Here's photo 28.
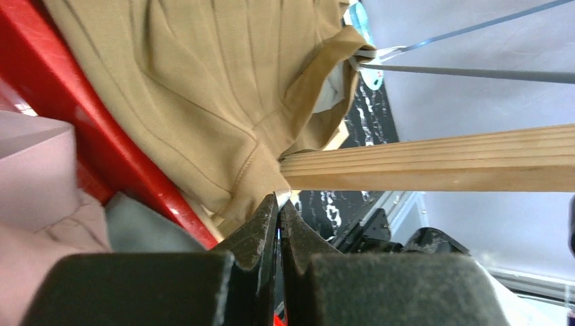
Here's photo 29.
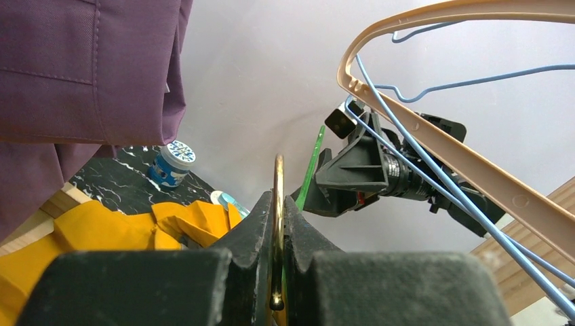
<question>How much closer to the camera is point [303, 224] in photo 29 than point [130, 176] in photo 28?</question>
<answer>8.2 cm</answer>
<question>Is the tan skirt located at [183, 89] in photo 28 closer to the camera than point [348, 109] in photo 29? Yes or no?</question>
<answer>Yes</answer>
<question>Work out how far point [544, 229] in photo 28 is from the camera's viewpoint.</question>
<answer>56.1 cm</answer>
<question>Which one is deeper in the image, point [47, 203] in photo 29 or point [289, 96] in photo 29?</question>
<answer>Point [289, 96] in photo 29</answer>
